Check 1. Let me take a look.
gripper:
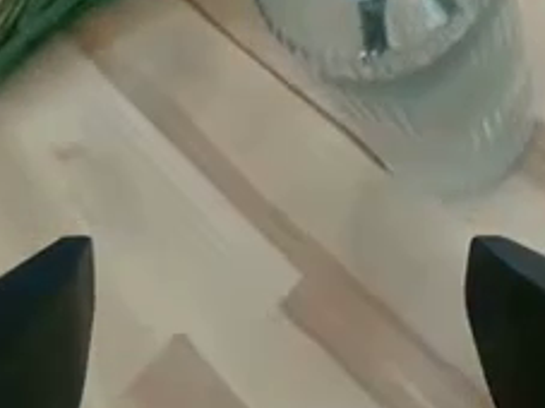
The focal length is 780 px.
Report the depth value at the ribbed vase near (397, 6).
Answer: 143mm
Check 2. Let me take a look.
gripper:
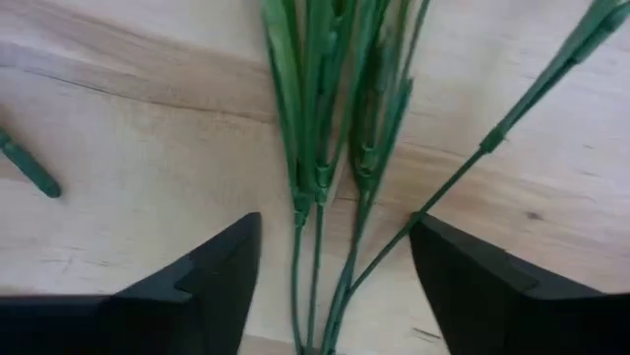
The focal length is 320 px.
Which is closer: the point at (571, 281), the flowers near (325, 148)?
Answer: the point at (571, 281)
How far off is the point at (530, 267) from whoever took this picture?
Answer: 68mm
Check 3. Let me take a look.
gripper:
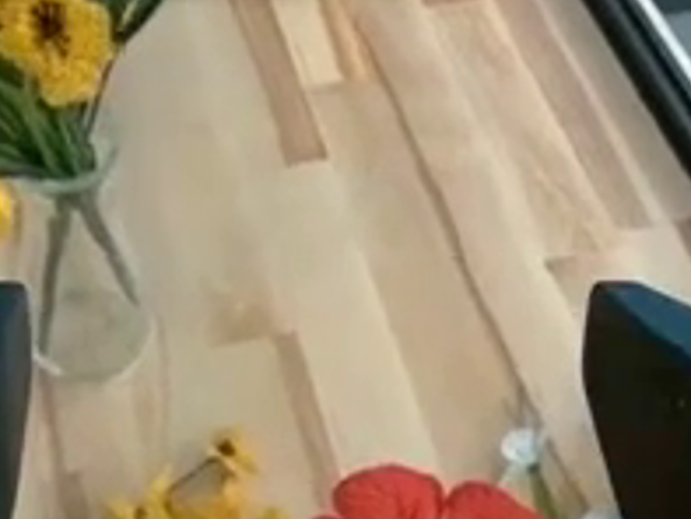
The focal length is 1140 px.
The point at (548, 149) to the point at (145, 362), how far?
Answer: 249mm
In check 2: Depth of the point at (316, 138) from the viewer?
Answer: 99mm
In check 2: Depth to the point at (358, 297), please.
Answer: 124mm
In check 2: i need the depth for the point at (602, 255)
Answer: 117mm
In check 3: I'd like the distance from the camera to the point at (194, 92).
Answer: 623mm
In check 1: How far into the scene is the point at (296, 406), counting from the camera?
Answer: 255mm
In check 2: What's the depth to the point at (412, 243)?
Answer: 105mm
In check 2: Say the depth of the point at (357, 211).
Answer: 112mm
